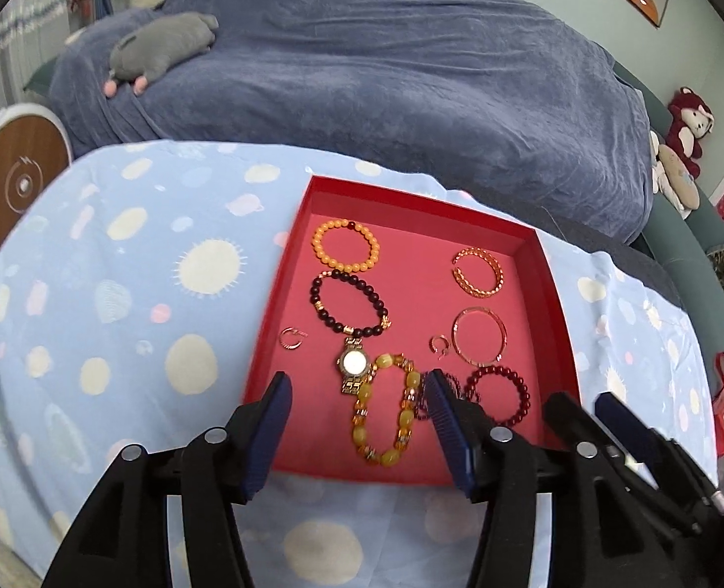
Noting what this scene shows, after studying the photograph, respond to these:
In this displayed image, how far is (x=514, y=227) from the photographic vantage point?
0.948 feet

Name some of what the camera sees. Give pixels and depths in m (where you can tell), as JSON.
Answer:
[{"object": "red tray", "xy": [553, 291], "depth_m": 0.246}, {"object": "blue-covered sofa", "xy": [382, 83], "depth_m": 0.689}, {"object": "yellow bead bracelet", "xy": [387, 410]}, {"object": "gold watch", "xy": [354, 366], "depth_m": 0.212}, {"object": "grey plush toy", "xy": [163, 43]}]

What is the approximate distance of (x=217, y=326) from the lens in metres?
0.223

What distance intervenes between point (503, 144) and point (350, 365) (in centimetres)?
79.5

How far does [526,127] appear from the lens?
75.7 centimetres

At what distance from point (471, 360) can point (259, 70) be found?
2.970 feet

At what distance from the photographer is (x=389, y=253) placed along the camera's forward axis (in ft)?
0.956

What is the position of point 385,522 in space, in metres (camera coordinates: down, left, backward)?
(0.155, -0.017, -0.165)

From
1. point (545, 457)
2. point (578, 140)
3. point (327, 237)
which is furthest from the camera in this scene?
point (578, 140)

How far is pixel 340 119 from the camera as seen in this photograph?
678 millimetres

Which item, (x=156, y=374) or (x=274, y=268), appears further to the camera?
(x=274, y=268)

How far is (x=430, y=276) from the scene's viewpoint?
0.285m

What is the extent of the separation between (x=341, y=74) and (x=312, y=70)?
90 mm

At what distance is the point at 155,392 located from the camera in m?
0.182

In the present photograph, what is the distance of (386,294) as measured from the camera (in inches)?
10.46

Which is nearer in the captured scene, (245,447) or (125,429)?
(245,447)

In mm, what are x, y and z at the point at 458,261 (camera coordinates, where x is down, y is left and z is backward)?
(-34, -100, -303)

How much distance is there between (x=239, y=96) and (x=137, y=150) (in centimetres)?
41.4
